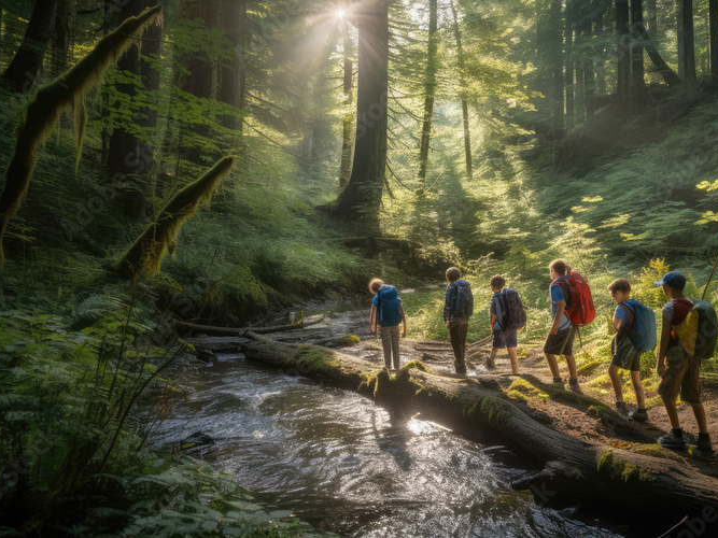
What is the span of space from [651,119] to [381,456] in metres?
25.0

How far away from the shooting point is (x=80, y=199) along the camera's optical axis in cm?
903

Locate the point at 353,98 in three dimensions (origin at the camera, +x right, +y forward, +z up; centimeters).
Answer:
(-12, 1876, 757)

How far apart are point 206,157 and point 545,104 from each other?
98.2 feet

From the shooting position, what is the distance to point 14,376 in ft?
9.58

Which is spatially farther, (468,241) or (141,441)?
(468,241)

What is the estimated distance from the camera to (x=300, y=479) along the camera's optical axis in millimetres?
4556

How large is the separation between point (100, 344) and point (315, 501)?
7.76 ft

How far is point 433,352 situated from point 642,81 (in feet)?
79.1

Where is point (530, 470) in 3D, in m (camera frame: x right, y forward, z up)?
(1.90, 4.42, -2.22)

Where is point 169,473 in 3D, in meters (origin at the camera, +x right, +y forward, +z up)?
(-1.22, 2.92, -1.34)

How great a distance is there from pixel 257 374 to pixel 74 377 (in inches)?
190

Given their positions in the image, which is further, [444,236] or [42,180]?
[444,236]

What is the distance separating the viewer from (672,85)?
22.8 metres

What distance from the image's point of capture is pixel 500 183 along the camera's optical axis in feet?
54.3

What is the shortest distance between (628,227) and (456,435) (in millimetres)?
10970

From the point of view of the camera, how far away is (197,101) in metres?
9.41

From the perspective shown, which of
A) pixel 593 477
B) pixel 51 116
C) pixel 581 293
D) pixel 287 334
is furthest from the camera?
pixel 287 334

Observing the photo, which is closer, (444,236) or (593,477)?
(593,477)

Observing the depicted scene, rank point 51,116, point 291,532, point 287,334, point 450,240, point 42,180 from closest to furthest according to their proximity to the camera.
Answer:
1. point 291,532
2. point 51,116
3. point 42,180
4. point 287,334
5. point 450,240

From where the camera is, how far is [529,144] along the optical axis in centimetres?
2392

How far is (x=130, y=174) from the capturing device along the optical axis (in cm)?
1017

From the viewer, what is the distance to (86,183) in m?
9.53
